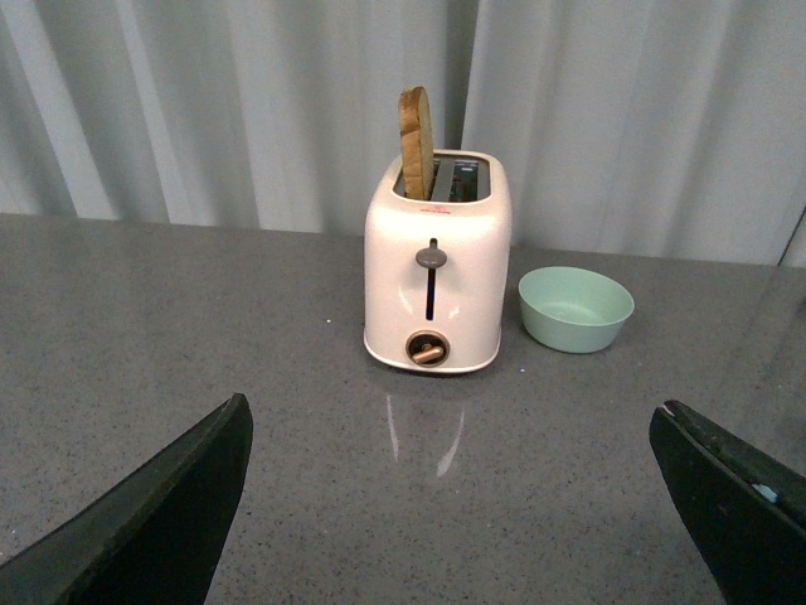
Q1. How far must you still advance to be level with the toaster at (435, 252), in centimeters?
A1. around 27.8 centimeters

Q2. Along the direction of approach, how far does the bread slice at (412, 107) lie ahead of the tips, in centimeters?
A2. around 38.3 centimeters

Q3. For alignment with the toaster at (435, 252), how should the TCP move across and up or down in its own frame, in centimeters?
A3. 1.7 centimeters to the right, 8.5 centimeters down

